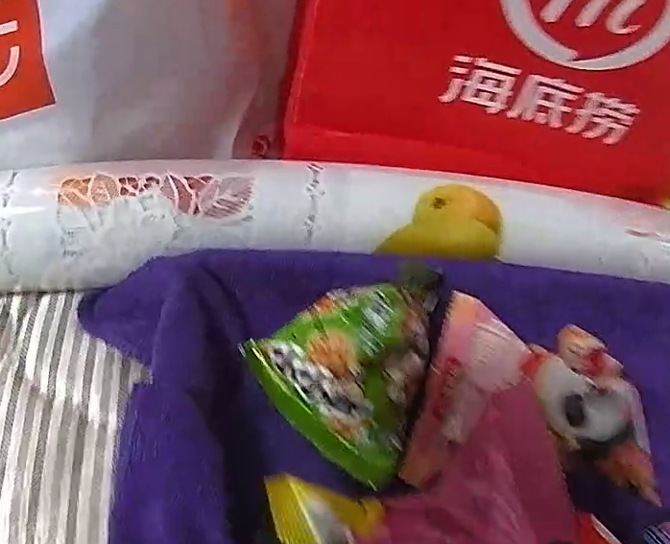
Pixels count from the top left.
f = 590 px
The camera is separated from the spot at pixel <590, 404> by 18 cm.
The spot at pixel <325, 56> is farther from the camera than the spot at pixel <420, 469> by 4 cm.
Looking through the camera, the spot at pixel <80, 32> is about 19 cm away.
